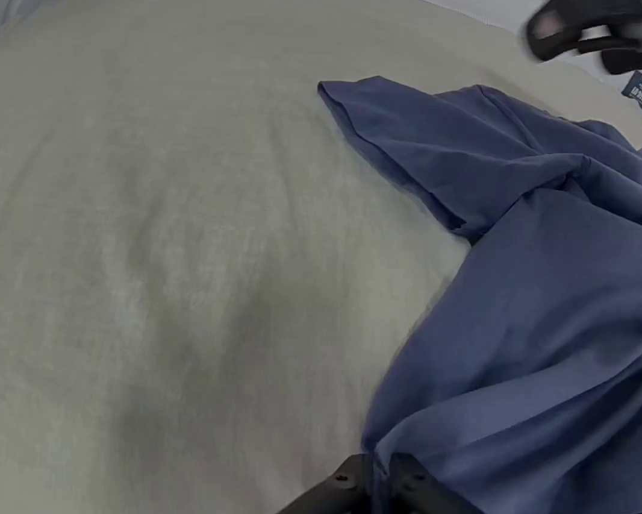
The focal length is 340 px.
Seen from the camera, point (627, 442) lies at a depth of 4 in.
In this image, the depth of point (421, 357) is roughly 5 in.
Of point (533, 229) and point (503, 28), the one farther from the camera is point (503, 28).
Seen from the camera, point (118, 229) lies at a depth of 6 in.
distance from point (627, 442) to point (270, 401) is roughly 7 in
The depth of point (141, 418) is 4 in.
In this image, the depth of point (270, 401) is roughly 5 in.
